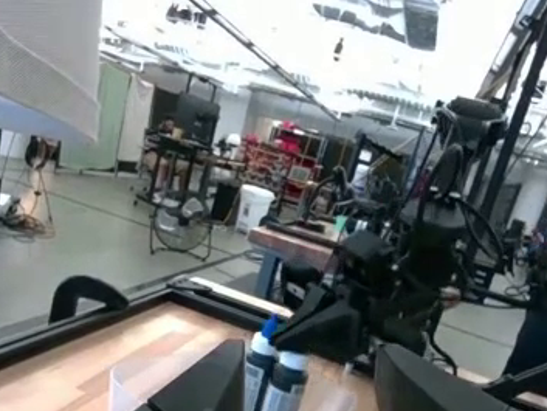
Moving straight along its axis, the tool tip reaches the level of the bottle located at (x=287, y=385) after 34.5 centimetres.
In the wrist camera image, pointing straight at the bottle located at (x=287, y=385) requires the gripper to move down.
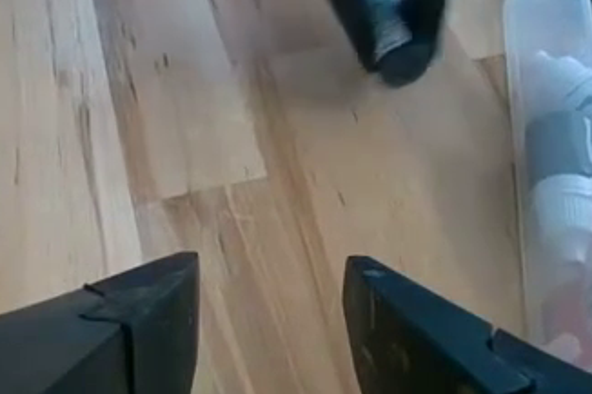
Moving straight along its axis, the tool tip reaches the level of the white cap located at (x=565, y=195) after 5.6 centimetres.
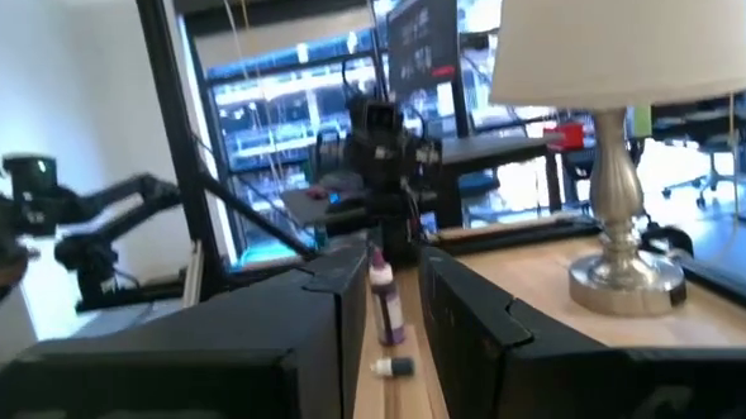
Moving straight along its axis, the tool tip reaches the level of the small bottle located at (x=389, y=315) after 31.5 centimetres.
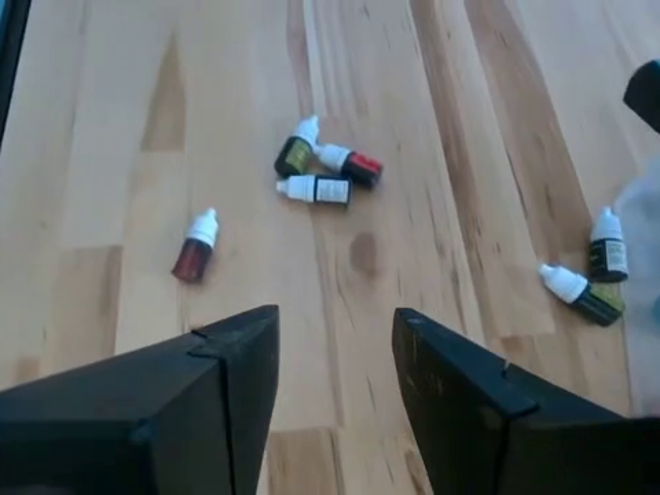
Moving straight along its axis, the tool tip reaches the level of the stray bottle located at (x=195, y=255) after 15.3 centimetres.
